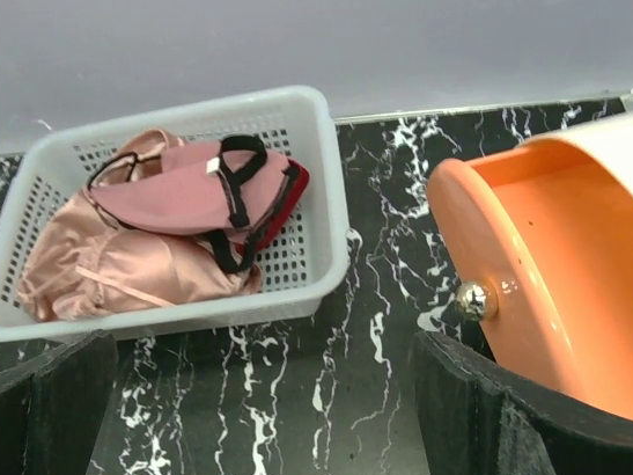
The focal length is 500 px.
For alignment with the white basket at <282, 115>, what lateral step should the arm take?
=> 0.4 inches to the right
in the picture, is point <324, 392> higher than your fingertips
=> no
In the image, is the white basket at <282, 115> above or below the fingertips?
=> above
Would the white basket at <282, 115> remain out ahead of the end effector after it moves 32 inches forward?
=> no
